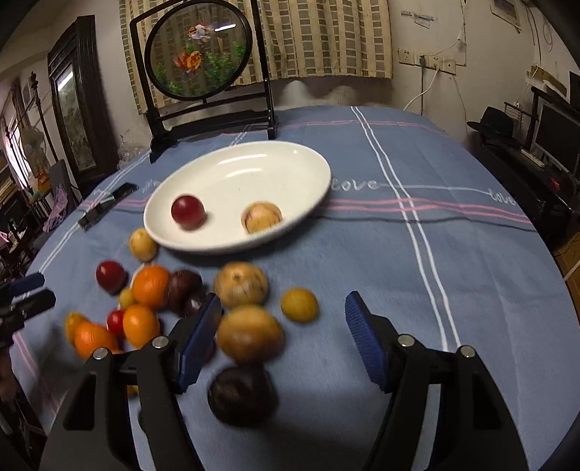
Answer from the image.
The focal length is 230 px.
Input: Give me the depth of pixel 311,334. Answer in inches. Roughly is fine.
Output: about 6 in
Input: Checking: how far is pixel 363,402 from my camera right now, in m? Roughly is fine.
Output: about 0.11 m
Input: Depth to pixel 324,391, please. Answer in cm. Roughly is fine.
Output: about 12 cm
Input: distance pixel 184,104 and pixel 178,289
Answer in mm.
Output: about 1323 mm
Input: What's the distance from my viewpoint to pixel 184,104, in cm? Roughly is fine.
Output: about 107 cm
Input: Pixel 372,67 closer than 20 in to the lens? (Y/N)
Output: N
